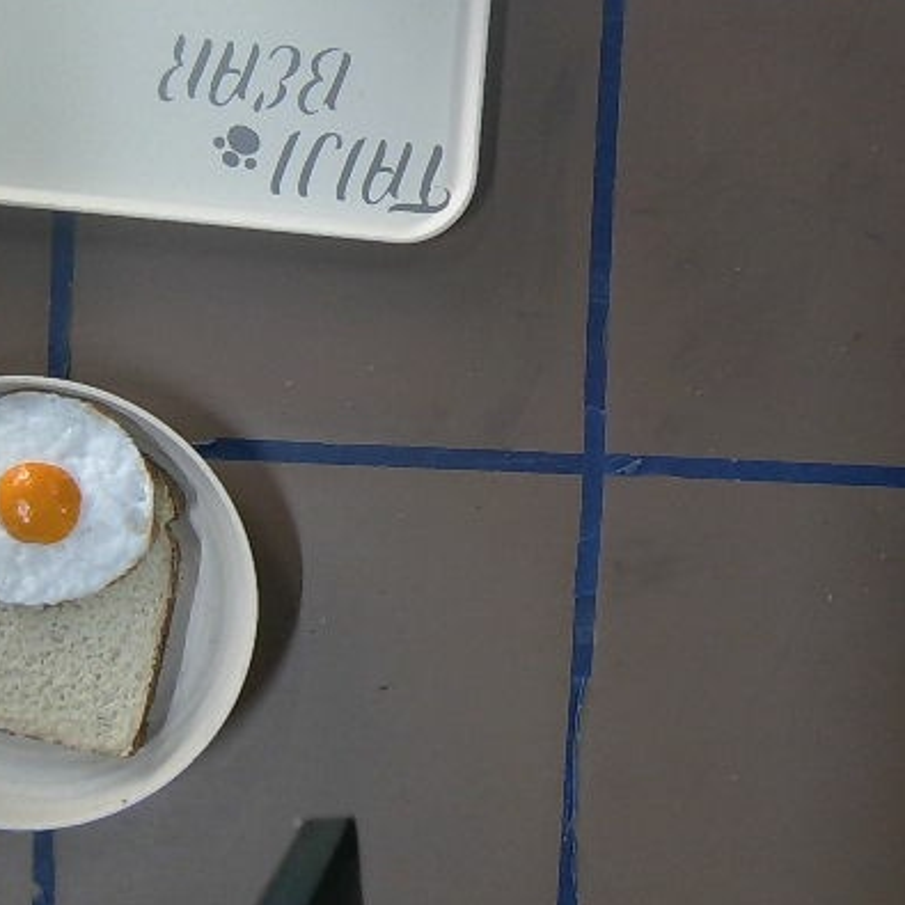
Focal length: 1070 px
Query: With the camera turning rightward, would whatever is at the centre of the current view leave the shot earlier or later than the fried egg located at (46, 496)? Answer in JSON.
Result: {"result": "later"}
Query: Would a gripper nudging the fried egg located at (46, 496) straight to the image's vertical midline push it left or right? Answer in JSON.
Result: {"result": "right"}
